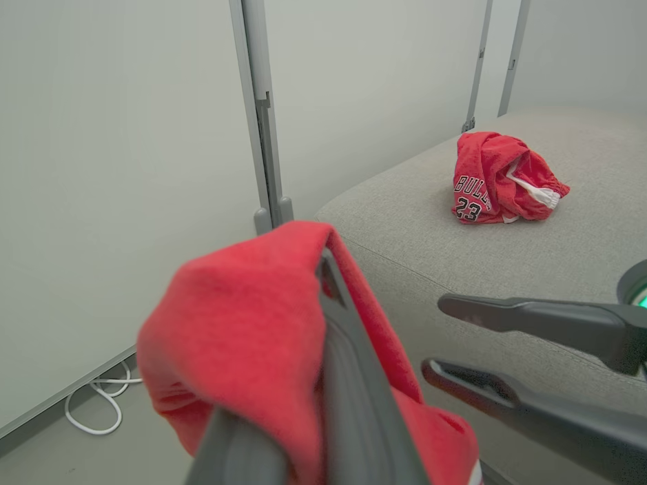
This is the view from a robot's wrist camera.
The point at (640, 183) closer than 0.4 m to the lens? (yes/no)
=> No.
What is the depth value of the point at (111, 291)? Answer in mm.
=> That's 605 mm.
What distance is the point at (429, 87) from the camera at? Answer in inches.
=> It's roughly 44.7 in from the lens.
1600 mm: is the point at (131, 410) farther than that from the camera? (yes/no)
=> No.
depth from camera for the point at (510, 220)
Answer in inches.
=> Looks like 18.3 in.
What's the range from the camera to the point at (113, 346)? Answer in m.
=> 0.647 m from the camera.
